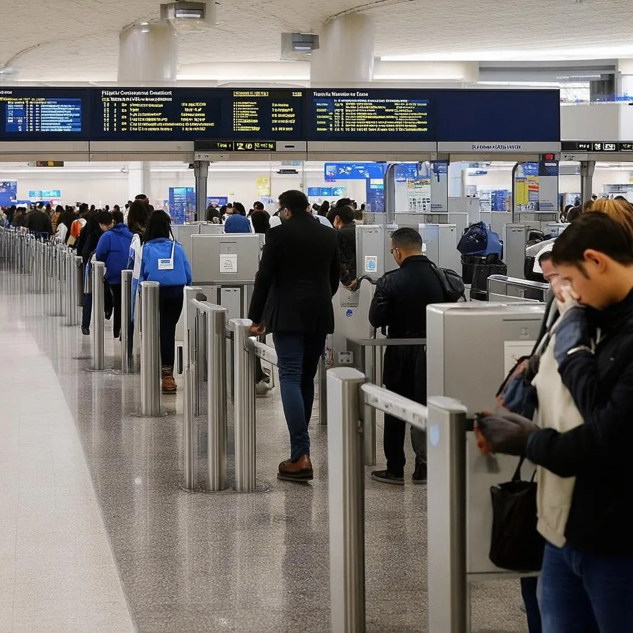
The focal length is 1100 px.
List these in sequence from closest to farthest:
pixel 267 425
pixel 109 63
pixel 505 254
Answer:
pixel 267 425 < pixel 505 254 < pixel 109 63

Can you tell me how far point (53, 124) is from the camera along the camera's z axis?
14297 mm

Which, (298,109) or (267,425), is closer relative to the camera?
(267,425)

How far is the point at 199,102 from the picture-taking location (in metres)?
14.5

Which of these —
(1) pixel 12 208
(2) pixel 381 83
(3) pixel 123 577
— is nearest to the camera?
(3) pixel 123 577

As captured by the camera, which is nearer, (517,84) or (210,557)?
(210,557)

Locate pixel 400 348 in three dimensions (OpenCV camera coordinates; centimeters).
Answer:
(46, 17, 603)

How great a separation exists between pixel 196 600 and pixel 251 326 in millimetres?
1886

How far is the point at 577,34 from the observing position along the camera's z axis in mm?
23109

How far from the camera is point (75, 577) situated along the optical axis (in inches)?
175

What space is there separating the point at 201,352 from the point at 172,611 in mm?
5199

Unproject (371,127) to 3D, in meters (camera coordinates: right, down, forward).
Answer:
(0.74, -2.54, 14.75)

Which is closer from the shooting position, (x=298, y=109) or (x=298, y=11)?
(x=298, y=109)

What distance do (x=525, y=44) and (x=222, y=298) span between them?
17.2m

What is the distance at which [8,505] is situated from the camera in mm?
5609

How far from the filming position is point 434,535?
279 cm

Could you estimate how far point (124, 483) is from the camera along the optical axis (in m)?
6.08

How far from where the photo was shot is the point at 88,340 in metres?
12.7

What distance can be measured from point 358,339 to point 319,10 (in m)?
12.8

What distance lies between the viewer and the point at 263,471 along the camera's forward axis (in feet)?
20.8

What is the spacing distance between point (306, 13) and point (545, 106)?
18.7ft

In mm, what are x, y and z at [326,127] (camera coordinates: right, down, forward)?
(128, -2521, 14664)

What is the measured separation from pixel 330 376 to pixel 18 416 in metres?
5.20
